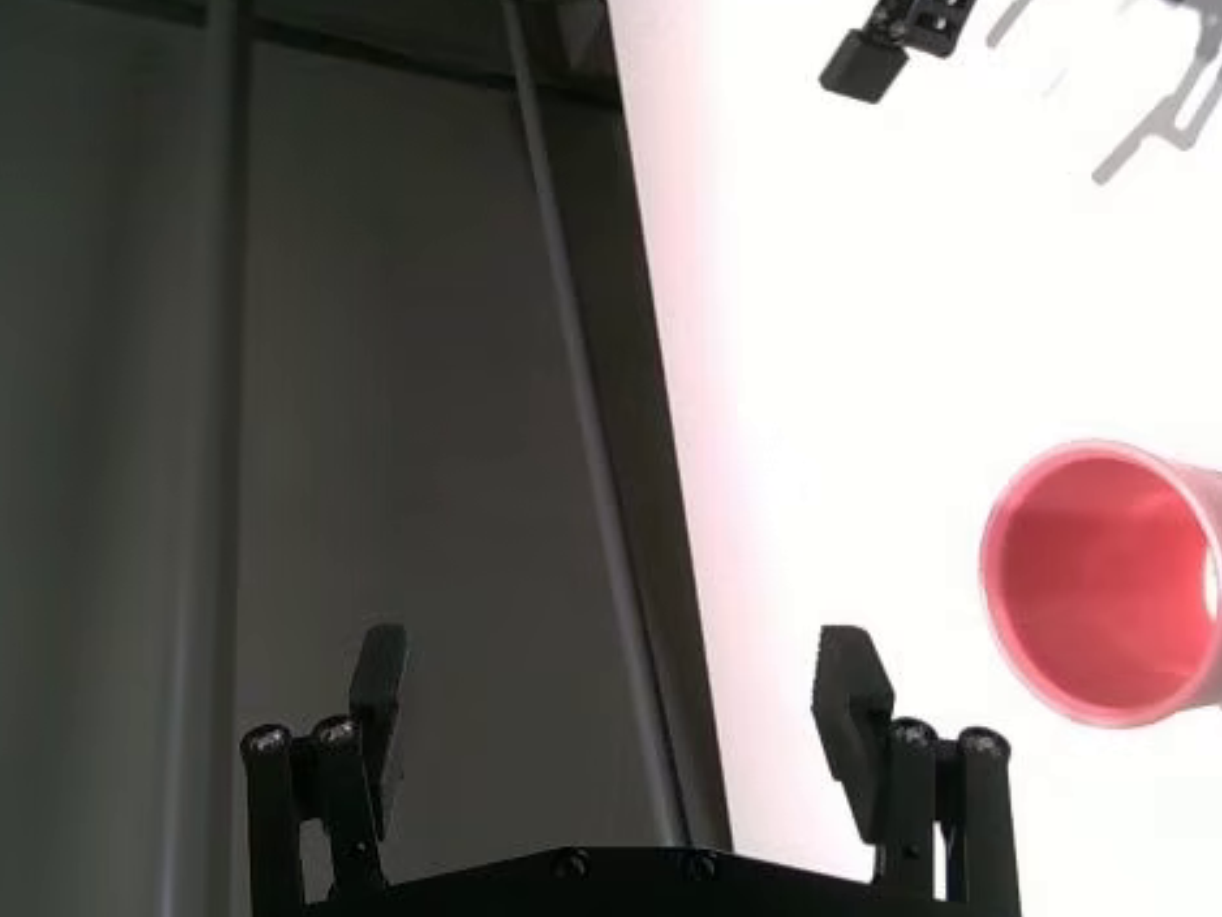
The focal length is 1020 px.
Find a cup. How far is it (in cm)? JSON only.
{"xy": [1152, 587], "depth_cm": 28.2}
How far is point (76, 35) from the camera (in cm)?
125.1
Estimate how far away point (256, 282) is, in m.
1.149
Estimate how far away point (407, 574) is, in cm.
102.3
